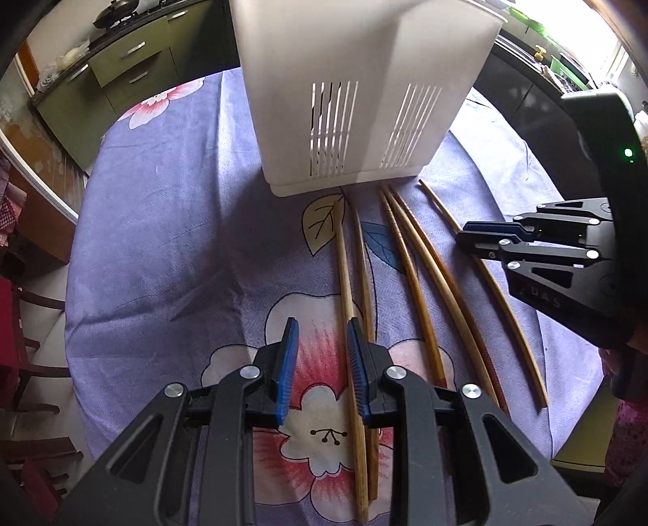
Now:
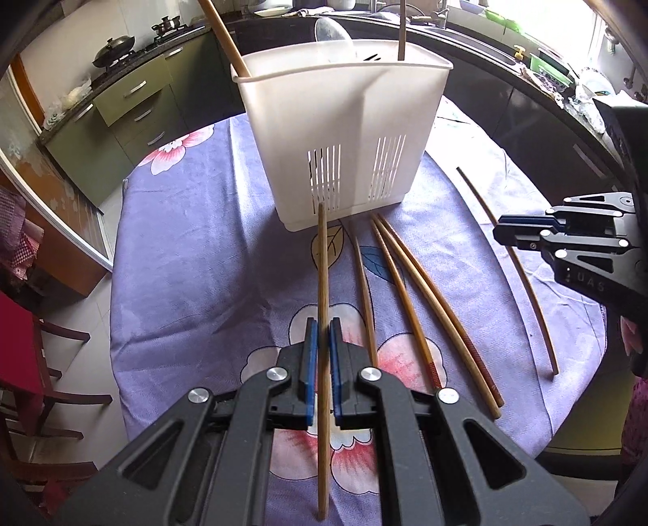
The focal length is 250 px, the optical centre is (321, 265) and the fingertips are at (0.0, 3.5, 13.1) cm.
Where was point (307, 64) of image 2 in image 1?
out of view
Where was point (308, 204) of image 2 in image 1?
[303, 161]
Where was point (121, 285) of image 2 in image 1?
[78, 254]
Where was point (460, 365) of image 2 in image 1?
[474, 381]
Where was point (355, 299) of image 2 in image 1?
[354, 289]
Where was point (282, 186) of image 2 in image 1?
[272, 131]
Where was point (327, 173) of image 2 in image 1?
[335, 122]
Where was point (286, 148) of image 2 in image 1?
[282, 74]
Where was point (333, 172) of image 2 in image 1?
[343, 122]
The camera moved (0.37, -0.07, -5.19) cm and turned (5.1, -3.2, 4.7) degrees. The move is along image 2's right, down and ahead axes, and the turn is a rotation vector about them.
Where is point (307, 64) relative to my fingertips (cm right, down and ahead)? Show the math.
Match in image 1: out of view, so can't triangulate
Depth by eye ~ 13.9 cm
Right of the camera ~ -1.0 cm
Down from the camera ~ -14.7 cm
From the fingertips = (right, down, depth) - fingertips = (-1.0, -14.7, 13.9) - (0.0, 3.5, 13.1) = (-1.0, -18.2, 0.8) cm
Between the fingers? no
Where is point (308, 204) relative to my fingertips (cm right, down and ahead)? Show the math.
Match in image 1: (303, 161)
Lens distortion: too large to triangulate
Depth by eye ~ 20.7 cm
Right of the camera = (x - centre x) * depth / focal length = (308 - 321) * 20.7 / 250 = -1.1 cm
Down from the camera = (y - centre y) * depth / focal length = (204 - 265) * 20.7 / 250 = -5.1 cm
From the fingertips = (right, down, depth) - fingertips = (-1.1, -5.1, 20.7) - (0.0, 3.5, 13.1) = (-1.1, -8.6, 7.6) cm
Between the fingers? no
